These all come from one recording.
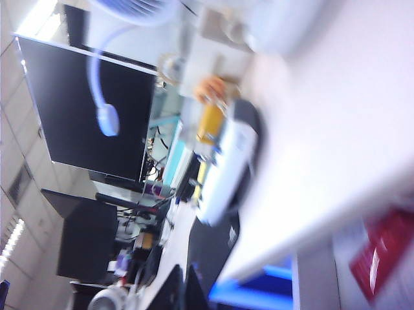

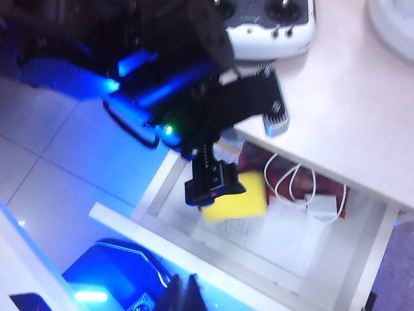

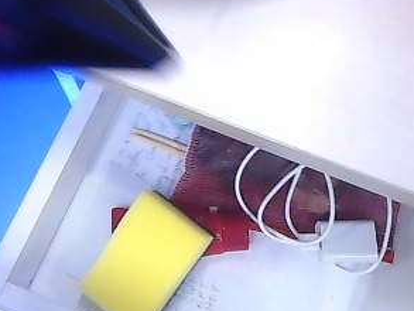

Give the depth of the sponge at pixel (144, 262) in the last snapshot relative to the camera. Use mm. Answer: About 528 millimeters.
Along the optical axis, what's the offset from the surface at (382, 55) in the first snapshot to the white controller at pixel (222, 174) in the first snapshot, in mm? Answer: By about 185 millimeters.
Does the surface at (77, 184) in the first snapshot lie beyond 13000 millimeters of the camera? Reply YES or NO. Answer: NO
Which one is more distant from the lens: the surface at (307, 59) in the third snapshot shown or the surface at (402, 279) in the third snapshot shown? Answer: The surface at (402, 279) in the third snapshot shown is the farther one.
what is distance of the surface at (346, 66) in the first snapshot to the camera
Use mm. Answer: Depth: 246 millimeters.
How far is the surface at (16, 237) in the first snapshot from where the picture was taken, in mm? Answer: About 4359 millimeters.
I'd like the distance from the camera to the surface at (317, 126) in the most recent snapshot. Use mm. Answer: Estimated at 439 millimeters.
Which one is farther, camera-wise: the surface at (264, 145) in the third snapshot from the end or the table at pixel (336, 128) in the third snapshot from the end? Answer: Probably the surface at (264, 145) in the third snapshot from the end.
